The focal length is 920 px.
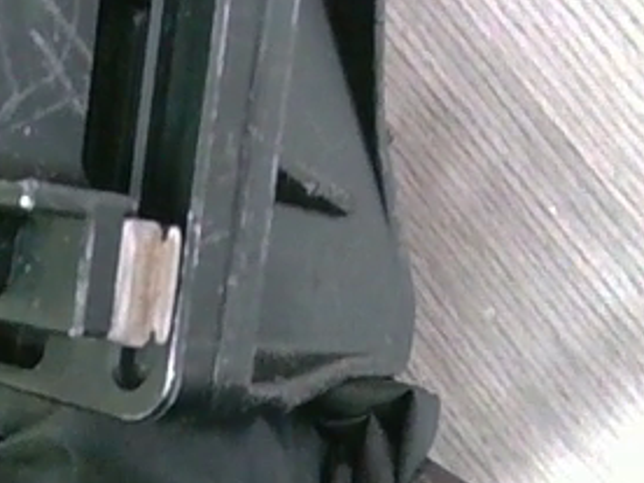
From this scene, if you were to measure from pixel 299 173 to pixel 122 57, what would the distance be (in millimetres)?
38

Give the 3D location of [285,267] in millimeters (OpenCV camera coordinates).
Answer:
(-4, 3, 108)

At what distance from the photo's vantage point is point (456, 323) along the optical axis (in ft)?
0.638

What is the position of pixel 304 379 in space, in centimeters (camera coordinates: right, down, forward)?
(-0.2, 1.6, 10.6)

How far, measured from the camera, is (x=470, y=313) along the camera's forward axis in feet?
0.637

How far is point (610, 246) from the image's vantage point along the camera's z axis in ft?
0.631

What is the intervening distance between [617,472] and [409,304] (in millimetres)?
74

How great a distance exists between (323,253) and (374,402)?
2.2 centimetres

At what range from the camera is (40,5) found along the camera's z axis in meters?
0.061

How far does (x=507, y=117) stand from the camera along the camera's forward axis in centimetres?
19.4

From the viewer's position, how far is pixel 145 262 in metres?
0.065

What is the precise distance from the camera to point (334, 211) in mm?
118

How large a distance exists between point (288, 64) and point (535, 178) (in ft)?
0.413

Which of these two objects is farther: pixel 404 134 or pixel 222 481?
pixel 404 134

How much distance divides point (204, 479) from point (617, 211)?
12.3 cm

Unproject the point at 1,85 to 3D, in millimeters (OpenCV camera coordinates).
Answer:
(-21, -10, 59)

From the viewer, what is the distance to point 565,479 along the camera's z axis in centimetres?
19.2

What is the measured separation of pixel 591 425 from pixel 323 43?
11.4cm

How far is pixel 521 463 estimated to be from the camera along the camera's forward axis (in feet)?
0.634
